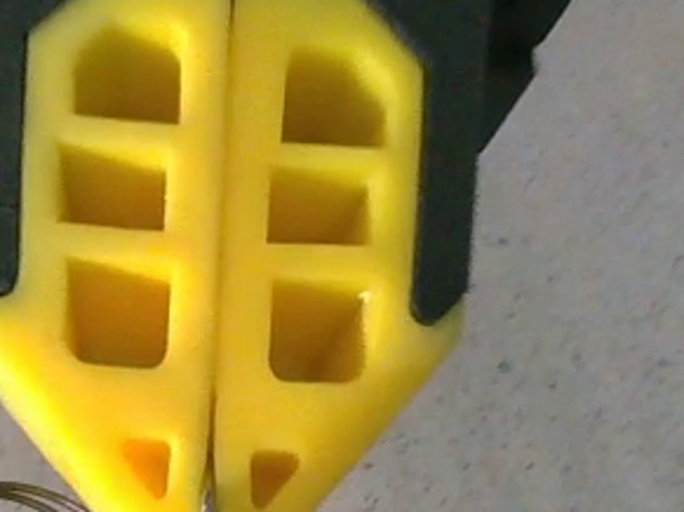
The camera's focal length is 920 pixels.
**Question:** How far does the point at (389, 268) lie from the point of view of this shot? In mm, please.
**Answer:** Estimated at 93 mm.

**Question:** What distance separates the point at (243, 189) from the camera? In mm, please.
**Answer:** About 91 mm.

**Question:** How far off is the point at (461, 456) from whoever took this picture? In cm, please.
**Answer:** Close to 36.6 cm.

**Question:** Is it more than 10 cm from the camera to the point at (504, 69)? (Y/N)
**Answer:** Y.

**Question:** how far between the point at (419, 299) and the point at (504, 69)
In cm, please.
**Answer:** It comes to 6.3 cm.

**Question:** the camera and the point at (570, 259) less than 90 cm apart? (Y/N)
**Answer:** Y.

